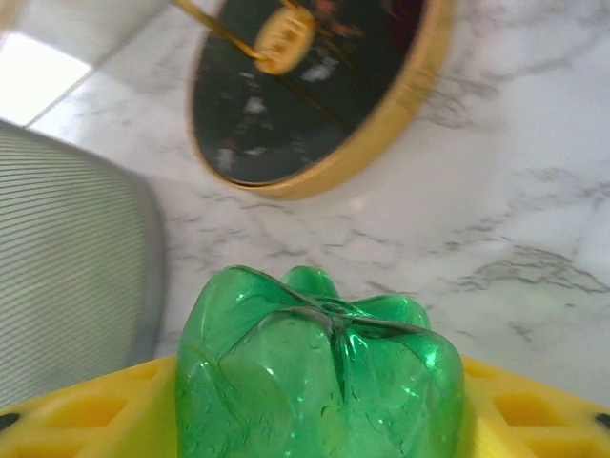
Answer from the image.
- the spot at column 295, row 421 depth (from camera): 6.7 cm
- the spot at column 221, row 438 camera depth: 7.0 cm
- depth reading for the spot at column 98, row 314: 20.5 cm
- the spot at column 129, row 136 depth (from camera): 31.6 cm
- sensor-to-spot at column 347, row 410 distance: 6.8 cm
